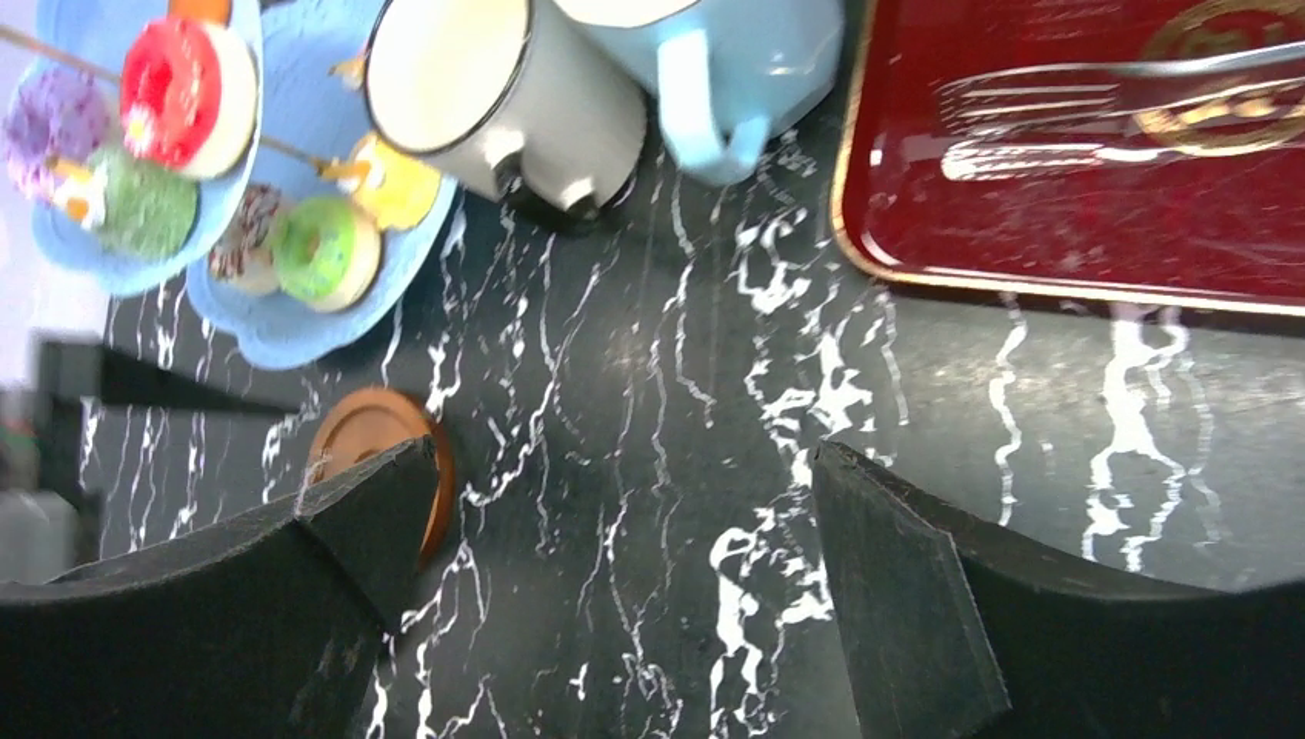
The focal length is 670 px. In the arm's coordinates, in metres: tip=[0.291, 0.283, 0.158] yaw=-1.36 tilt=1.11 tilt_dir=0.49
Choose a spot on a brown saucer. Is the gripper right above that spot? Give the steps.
Brown saucer: at (373, 419)
Going straight down, the gripper lands at: (803, 468)
Gap right in the picture ≈ -0.242 m
Gap up in the picture ≈ 0.033 m
Picture right, in the arm's axes = (cos(yaw), sin(yaw)) = (cos(-1.36), sin(-1.36)) = (0.209, -0.978)
Picture up, in the arm's axes = (-sin(yaw), cos(yaw)) = (0.978, 0.209)
Move = gap right × picture right + gap up × picture up = -0.242 × (0.209, -0.978) + 0.033 × (0.978, 0.209) = (-0.018, 0.244) m
Target = tip + move = (0.291, 0.283) + (-0.018, 0.244) = (0.273, 0.527) m
Length of the move = √((-0.018)² + 0.244²) = 0.245 m
Lined up (within 0.02 m)? 0.245 ≥ 0.02, so no
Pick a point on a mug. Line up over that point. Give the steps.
Mug: at (731, 60)
Going straight down, the gripper lands at: (803, 468)
Gap right in the picture ≈ 0.007 m (as if seen from straight overhead; perspective puts the point's pixel left of the landing spot)
Gap up in the picture ≈ 0.132 m
Picture right, in the arm's axes = (cos(yaw), sin(yaw)) = (cos(-1.36), sin(-1.36)) = (0.209, -0.978)
Picture up, in the arm's axes = (-sin(yaw), cos(yaw)) = (0.978, 0.209)
Move = gap right × picture right + gap up × picture up = 0.007 × (0.209, -0.978) + 0.132 × (0.978, 0.209) = (0.131, 0.021) m
Target = tip + move = (0.291, 0.283) + (0.131, 0.021) = (0.422, 0.304) m
Length of the move = √(0.131² + 0.021²) = 0.133 m
Lined up to begin with (within 0.02 m)? 0.133 ≥ 0.02, so no
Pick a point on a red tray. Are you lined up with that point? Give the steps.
Red tray: at (1181, 231)
Going straight down, the gripper lands at: (803, 468)
Gap right in the picture ≈ 0.133 m
Gap up in the picture ≈ 0.075 m
Picture right, in the arm's axes = (cos(yaw), sin(yaw)) = (cos(-1.36), sin(-1.36)) = (0.209, -0.978)
Picture up, in the arm's axes = (-sin(yaw), cos(yaw)) = (0.978, 0.209)
Move = gap right × picture right + gap up × picture up = 0.133 × (0.209, -0.978) + 0.075 × (0.978, 0.209) = (0.101, -0.114) m
Target = tip + move = (0.291, 0.283) + (0.101, -0.114) = (0.392, 0.169) m
Length of the move = √(0.101² + (-0.114)²) = 0.152 m
Lined up (within 0.02 m)? 0.152 ≥ 0.02, so no
